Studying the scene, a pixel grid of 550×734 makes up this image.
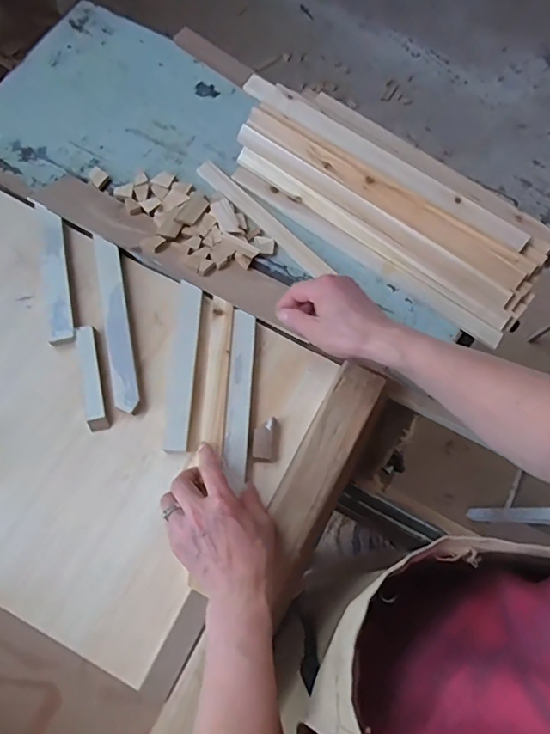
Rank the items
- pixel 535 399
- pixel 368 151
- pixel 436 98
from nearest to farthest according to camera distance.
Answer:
pixel 535 399 → pixel 368 151 → pixel 436 98

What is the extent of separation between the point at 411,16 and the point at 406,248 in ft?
6.067

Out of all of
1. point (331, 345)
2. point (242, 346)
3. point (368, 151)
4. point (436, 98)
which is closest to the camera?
point (331, 345)

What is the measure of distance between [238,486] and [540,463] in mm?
312

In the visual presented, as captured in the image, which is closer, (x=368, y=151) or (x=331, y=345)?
(x=331, y=345)

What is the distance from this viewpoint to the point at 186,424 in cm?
58.8

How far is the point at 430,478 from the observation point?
4.612 feet

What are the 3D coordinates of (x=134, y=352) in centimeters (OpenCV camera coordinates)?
(-17.7, -1.8, 61.5)

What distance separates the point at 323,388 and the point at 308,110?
40.1cm

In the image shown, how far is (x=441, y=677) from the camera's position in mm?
288

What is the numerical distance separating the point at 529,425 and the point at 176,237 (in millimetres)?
501

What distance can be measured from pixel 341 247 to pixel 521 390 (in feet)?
1.162

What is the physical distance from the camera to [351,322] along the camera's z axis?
1.622 ft

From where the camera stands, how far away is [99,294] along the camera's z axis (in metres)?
0.626

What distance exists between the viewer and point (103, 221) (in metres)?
0.677

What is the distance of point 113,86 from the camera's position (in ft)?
2.563

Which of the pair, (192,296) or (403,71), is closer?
(192,296)

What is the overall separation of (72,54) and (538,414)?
2.848ft

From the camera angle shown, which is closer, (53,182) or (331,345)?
(331,345)

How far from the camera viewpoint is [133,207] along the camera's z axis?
0.712 metres

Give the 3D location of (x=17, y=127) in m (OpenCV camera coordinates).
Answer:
(-0.398, -0.371, 0.756)

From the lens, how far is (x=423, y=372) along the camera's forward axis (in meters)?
0.477

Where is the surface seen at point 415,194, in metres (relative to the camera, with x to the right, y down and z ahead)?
(0.194, -0.238, 0.675)
